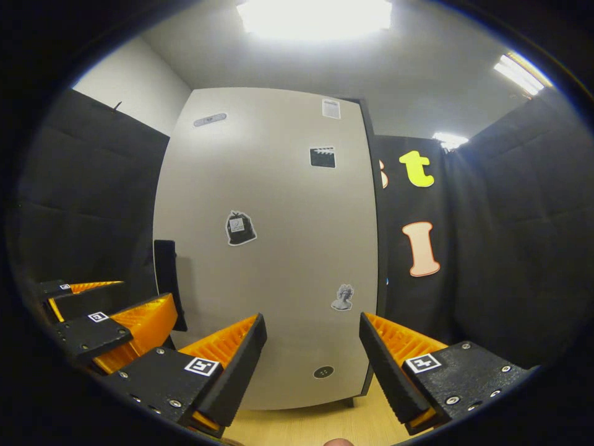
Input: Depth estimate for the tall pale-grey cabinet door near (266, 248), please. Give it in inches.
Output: about 9.4 inches
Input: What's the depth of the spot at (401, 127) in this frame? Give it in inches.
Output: about 42.5 inches
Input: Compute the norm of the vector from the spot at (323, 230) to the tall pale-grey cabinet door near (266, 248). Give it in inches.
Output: about 3.2 inches
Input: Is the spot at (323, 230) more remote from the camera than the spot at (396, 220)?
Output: no
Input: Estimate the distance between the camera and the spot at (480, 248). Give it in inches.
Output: about 24.3 inches
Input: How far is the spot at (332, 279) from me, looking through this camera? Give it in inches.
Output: about 10.2 inches
